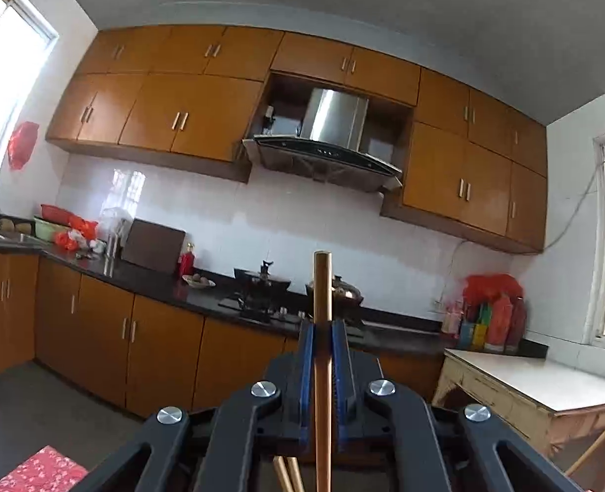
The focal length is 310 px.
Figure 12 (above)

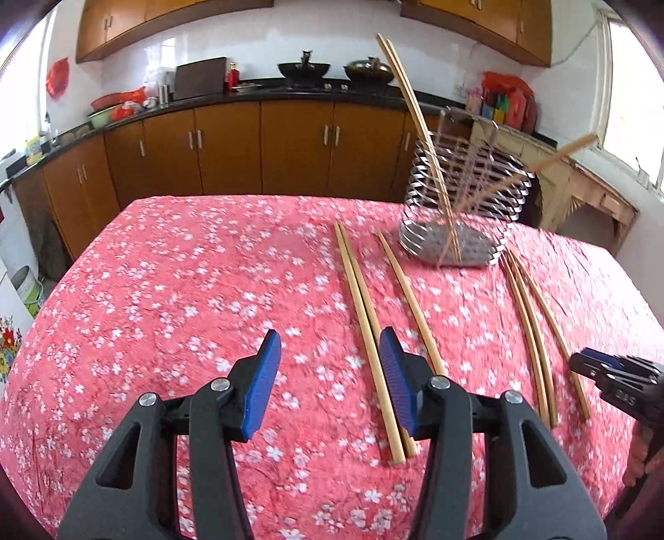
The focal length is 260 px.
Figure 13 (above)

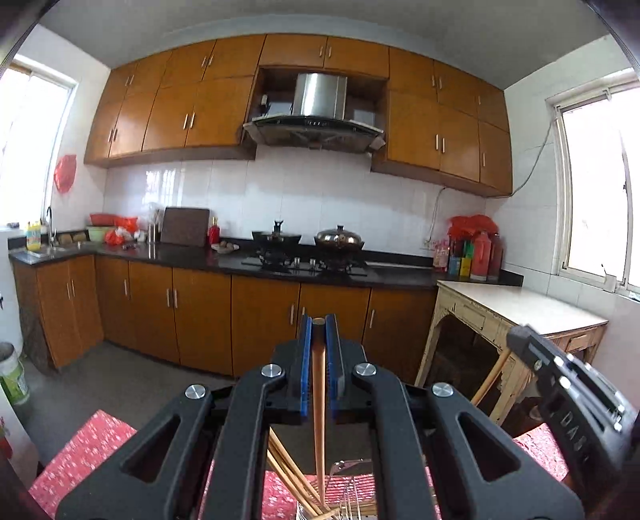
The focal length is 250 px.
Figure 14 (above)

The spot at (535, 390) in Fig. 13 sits 0.15 metres from the camera.
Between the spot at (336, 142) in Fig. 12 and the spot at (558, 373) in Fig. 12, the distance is 1.61 metres.
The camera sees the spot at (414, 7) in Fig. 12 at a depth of 1.31 metres.
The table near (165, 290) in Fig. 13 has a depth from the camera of 0.20 metres.
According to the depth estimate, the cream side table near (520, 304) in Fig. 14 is 0.82 metres from the camera.
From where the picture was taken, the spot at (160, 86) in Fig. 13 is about 1.17 metres away.
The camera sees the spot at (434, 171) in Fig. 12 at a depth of 1.53 metres.
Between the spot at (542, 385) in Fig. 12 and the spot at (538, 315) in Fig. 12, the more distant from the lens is the spot at (538, 315) in Fig. 12.
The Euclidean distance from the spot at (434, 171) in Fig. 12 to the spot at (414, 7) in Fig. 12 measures 1.04 metres.
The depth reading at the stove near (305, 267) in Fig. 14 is 1.38 metres.
